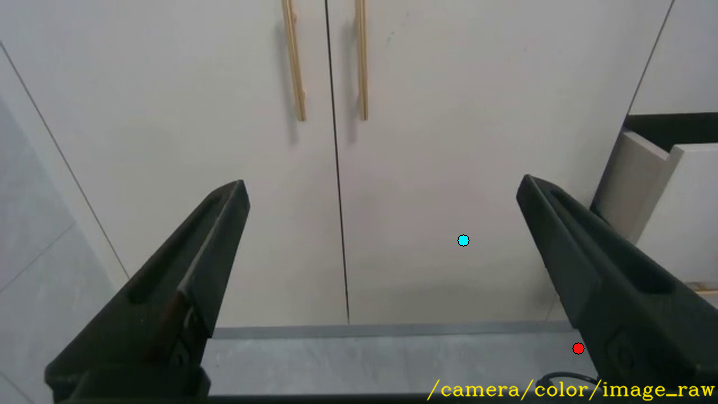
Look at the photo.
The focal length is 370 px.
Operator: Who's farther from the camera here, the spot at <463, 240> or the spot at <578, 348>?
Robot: spot at <578, 348>
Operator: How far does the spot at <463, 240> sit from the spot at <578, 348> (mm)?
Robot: 428
